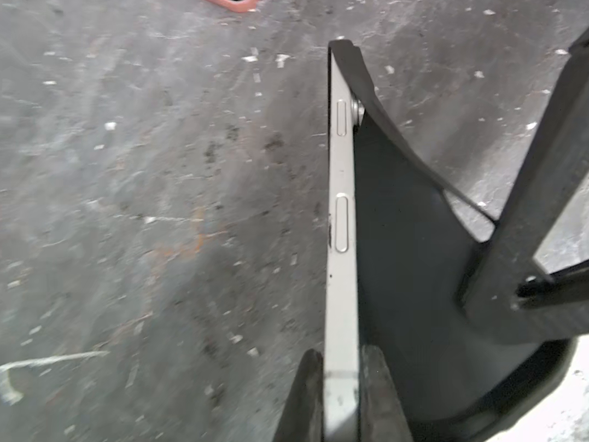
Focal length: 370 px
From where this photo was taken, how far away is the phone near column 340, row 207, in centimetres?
10.1 centimetres.

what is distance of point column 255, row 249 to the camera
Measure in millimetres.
239 millimetres.

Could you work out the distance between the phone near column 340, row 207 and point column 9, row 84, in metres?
0.331 metres.

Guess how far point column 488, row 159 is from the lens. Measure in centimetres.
21.8 centimetres.

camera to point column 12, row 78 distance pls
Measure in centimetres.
31.2 centimetres.

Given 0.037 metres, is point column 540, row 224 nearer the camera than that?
No.

